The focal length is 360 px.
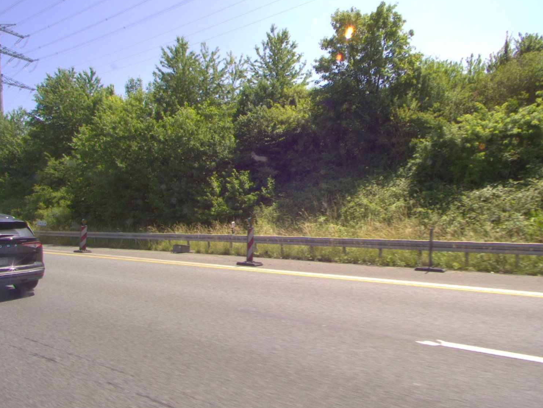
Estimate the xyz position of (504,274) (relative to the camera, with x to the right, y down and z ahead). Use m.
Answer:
(6.32, 1.84, 9.37)

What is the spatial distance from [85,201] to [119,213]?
3918 mm

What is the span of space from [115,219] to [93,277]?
17.7 metres

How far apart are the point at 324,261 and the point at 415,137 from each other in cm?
1007

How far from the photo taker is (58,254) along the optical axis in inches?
627

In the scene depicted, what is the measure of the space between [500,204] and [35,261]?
14335 mm

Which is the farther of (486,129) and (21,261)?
(486,129)

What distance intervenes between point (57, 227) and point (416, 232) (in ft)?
84.6

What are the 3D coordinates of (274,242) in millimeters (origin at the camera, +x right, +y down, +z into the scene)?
(137, 1493, 14413)

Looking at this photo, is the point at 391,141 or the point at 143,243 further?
the point at 391,141

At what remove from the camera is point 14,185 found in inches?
1596

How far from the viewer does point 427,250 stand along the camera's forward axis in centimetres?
1105

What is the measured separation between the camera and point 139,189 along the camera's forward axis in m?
24.1

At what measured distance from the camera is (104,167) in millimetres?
24551

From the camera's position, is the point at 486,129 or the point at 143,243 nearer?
the point at 486,129

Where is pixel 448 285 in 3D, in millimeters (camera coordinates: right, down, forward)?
(4007, 1764, 7871)

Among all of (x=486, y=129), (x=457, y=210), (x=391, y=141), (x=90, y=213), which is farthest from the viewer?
(x=90, y=213)

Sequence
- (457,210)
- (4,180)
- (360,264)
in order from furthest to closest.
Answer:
(4,180) → (457,210) → (360,264)

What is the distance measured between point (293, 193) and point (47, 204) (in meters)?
19.8

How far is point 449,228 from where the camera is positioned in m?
12.9

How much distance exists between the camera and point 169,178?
21750 millimetres

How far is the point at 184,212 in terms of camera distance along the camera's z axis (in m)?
20.9

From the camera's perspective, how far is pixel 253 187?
21686 millimetres
